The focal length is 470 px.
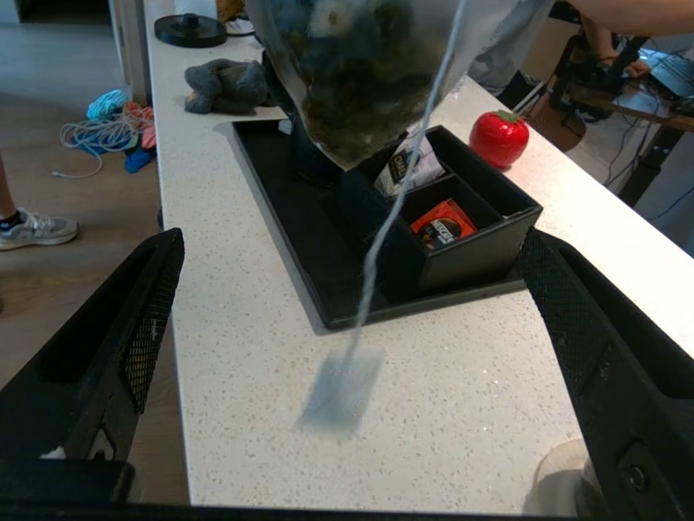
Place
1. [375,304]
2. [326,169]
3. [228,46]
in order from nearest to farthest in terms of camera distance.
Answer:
[375,304]
[326,169]
[228,46]

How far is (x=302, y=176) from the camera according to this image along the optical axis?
553 mm

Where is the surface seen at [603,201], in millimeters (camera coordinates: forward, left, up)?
(623, -332, 76)

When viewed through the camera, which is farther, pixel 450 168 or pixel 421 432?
pixel 450 168

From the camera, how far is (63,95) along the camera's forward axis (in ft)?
7.76

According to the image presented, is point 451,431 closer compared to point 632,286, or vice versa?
point 451,431

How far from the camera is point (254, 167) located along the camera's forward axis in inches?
21.69

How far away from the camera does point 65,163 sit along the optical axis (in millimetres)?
1905

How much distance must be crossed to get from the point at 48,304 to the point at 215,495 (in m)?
1.35

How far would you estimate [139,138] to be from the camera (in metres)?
2.03

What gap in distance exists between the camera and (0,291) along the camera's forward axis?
4.494 feet

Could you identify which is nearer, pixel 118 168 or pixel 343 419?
pixel 343 419

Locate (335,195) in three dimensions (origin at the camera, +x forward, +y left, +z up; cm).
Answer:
(52.5, 1.4, 7.3)

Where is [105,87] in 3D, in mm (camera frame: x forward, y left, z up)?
(2470, 1318, 948)

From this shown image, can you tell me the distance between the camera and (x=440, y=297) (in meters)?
0.42

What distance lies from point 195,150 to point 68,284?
109.3cm

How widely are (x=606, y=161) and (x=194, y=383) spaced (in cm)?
162.1

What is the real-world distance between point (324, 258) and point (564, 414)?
23.7 cm

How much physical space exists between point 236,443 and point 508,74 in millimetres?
1372

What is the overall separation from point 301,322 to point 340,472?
129mm

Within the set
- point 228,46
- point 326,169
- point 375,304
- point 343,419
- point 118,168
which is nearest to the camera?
point 343,419

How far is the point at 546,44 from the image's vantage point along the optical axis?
1.49 meters

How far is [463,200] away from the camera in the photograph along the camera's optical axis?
0.46 metres
